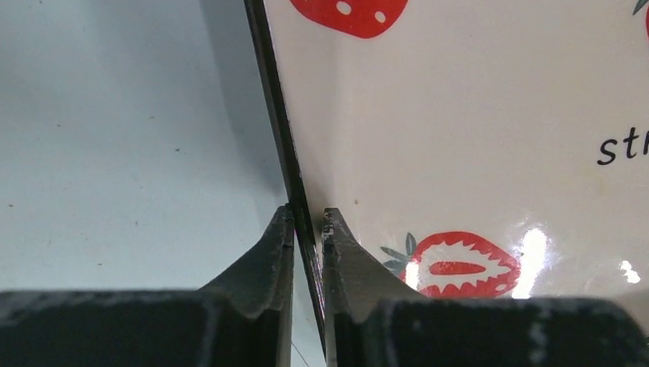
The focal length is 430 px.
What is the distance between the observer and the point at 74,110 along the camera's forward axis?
129 millimetres

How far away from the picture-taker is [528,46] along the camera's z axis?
144 millimetres

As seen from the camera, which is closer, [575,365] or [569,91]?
[575,365]

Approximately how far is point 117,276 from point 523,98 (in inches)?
6.40

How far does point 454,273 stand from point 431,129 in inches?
2.65

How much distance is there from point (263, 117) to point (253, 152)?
13 mm

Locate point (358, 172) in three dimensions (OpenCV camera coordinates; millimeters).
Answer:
(12, -4, 155)

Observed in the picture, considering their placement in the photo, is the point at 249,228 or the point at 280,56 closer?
the point at 280,56

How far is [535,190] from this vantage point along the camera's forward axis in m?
0.172

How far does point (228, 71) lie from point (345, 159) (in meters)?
0.050

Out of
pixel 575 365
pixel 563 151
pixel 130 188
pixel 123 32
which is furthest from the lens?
pixel 563 151

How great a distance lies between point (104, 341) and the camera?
0.033 m

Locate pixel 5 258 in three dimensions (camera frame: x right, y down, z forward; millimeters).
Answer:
(-113, 26, 148)

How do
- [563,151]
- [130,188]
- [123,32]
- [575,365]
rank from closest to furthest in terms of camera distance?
[575,365] → [123,32] → [130,188] → [563,151]

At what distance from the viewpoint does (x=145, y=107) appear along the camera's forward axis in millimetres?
132

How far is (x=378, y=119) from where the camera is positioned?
0.147 meters

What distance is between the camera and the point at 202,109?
0.445 ft

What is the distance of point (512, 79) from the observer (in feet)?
0.487

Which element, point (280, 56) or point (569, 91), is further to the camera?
point (569, 91)

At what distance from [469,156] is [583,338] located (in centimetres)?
13.3

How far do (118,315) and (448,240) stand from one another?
157mm

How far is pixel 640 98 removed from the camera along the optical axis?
16.0 centimetres

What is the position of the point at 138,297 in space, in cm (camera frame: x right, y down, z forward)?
(-1.5, 0.9, 3.5)
